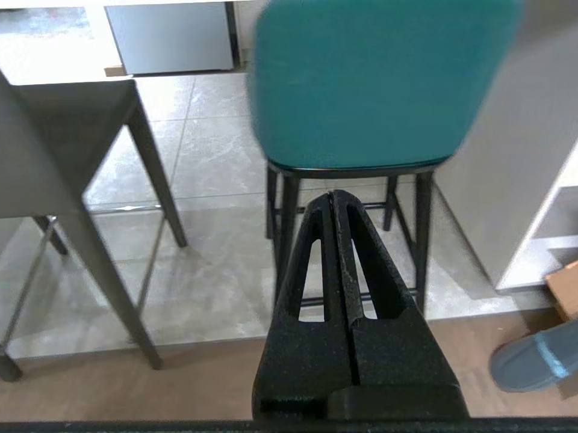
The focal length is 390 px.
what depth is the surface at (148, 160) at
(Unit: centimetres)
roughly 104.3 cm
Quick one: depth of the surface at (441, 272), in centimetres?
roughly 120.2 cm
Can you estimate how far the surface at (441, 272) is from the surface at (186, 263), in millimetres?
roughly 813 mm
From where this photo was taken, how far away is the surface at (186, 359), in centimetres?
roughly 102.9 cm
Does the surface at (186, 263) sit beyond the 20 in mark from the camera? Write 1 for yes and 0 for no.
1
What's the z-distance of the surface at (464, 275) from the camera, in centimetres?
roughly 118.6 cm
